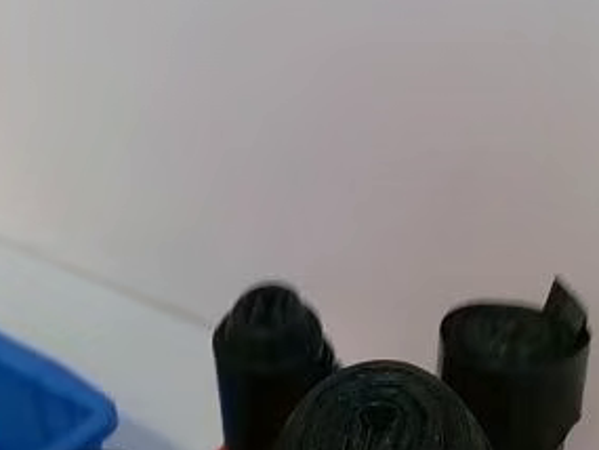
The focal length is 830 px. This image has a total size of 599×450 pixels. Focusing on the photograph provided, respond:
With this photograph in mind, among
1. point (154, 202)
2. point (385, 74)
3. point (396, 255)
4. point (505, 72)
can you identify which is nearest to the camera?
point (505, 72)

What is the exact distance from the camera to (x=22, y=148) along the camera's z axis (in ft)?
1.87

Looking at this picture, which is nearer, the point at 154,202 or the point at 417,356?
the point at 417,356

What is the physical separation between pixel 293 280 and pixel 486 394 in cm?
23.3

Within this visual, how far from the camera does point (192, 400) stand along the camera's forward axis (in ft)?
1.59

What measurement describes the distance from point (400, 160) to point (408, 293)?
2.93 inches

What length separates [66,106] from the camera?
52.2cm

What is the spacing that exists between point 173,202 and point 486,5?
24.0cm

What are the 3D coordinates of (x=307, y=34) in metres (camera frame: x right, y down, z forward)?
(0.004, -0.090, 0.394)

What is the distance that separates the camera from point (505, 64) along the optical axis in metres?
0.34

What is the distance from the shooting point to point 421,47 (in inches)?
14.22

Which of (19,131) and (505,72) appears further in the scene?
(19,131)

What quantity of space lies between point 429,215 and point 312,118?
7.6 cm

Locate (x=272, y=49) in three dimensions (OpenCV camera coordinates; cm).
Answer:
(-1.3, -8.6, 41.0)

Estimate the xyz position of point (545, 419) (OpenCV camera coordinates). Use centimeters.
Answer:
(7.6, 6.0, 25.1)

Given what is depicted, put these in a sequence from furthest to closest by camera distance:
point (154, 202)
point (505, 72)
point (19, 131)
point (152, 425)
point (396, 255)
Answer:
1. point (19, 131)
2. point (154, 202)
3. point (152, 425)
4. point (396, 255)
5. point (505, 72)

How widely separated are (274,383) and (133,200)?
279mm

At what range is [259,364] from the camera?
0.885 ft

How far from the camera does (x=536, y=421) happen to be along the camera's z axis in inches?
9.89

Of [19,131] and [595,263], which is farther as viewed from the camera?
[19,131]

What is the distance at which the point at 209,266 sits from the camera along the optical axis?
51.2 centimetres

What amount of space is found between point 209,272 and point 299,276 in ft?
0.23

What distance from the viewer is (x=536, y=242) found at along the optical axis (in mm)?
369
